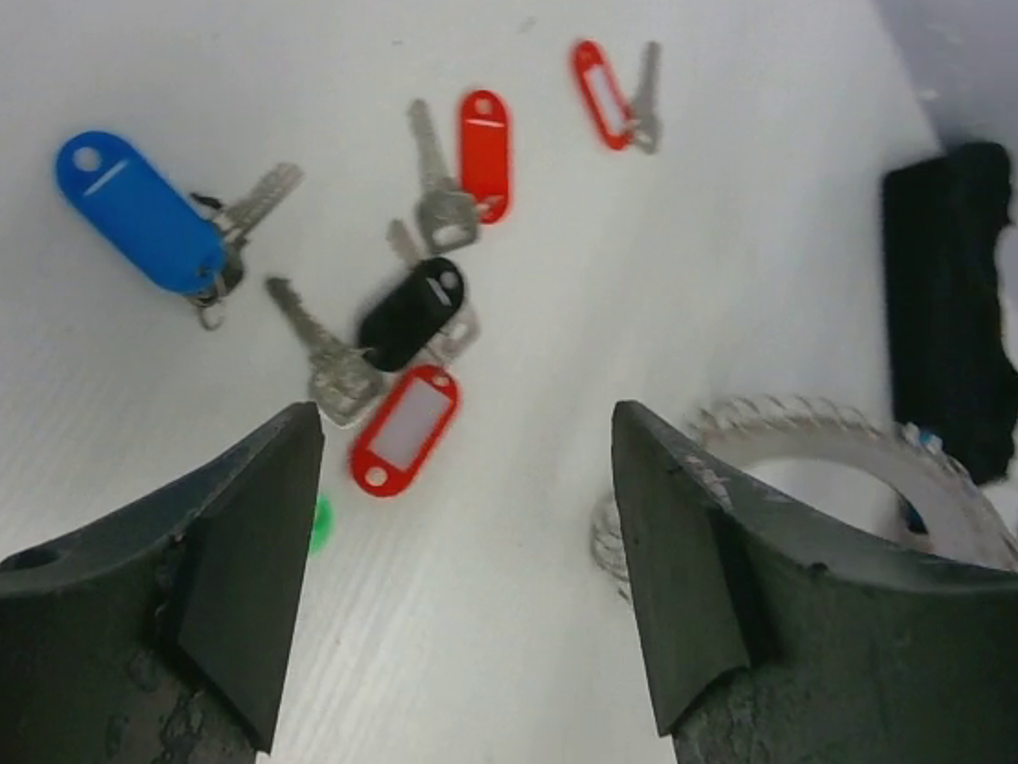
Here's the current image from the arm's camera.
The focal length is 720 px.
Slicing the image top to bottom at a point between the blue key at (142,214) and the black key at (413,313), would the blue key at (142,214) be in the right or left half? Left.
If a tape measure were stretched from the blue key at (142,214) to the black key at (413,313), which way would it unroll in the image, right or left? Right.
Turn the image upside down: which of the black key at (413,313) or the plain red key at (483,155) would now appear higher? The black key.
